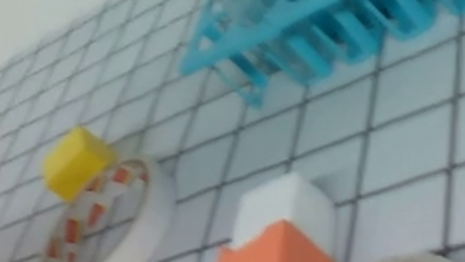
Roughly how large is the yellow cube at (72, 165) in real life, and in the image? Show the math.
Real size ≈ 4.1 cm
Opposite edges: (50, 188), (100, 138)
Size in pixels = √((100 − 50)² + (188 − 138)²) = 71 px
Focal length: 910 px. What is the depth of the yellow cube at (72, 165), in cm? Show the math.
Distance from the camera = focal length × real size ÷ size in pixels = 910 × 4.1 ÷ 71 = 52.5 cm
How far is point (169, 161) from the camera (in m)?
0.525
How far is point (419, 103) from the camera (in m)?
0.400
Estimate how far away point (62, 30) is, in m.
0.826
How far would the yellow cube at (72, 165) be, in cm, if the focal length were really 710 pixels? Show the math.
Distance from the camera = focal length × real size ÷ size in pixels = 710 × 4.1 ÷ 71 = 41.0 cm
